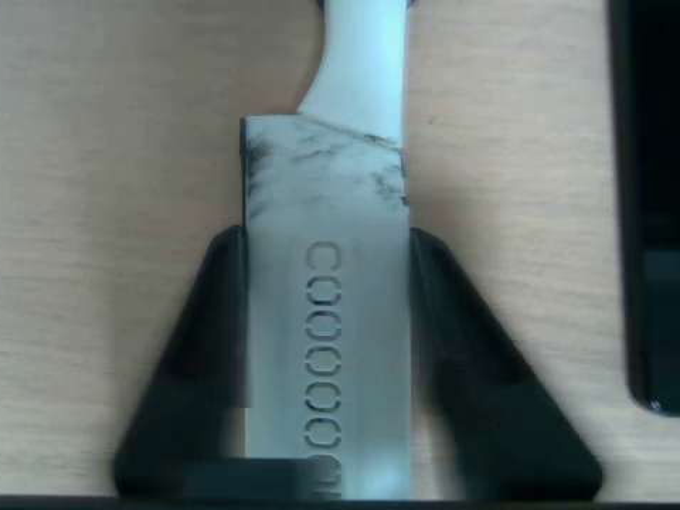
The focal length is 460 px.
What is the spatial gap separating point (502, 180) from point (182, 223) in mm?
98

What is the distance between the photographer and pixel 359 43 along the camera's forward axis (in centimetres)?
13.3

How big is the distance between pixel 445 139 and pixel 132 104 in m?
0.097

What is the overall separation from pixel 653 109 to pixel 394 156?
8.8 centimetres

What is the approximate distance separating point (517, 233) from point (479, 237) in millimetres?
12

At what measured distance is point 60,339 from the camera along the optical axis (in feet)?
0.407

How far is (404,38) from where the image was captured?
0.485 ft

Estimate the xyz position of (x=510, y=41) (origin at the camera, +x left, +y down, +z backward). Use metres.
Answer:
(-0.054, -0.069, -0.154)

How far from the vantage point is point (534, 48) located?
154 millimetres

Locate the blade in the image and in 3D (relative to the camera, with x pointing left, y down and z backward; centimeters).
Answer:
(323,169), at (0.5, -2.4, -12.7)

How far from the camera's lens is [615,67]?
15.6 cm

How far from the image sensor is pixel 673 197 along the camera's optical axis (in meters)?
0.153

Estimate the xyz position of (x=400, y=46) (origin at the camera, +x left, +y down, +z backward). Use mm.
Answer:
(-17, -61, -137)

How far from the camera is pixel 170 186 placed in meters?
0.134

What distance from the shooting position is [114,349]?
126 millimetres
